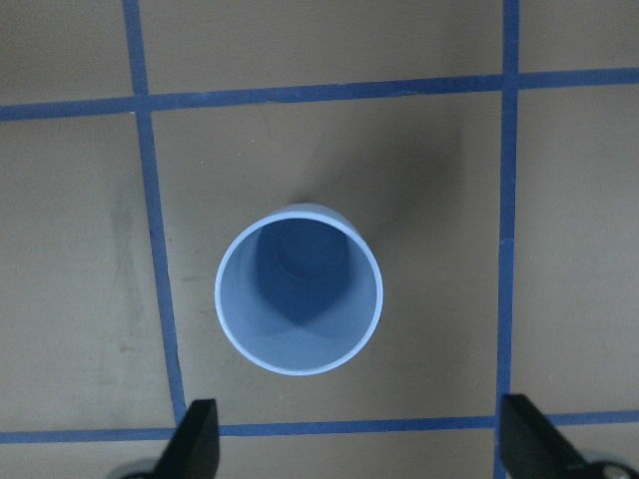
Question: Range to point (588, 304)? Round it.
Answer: Roughly 32 cm from the viewpoint.

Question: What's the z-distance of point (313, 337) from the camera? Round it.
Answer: Point (313, 337) sits about 25 cm away.

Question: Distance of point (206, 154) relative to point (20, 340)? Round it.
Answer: Somewhere around 20 cm.

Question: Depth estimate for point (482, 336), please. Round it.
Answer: Point (482, 336) sits about 33 cm away.

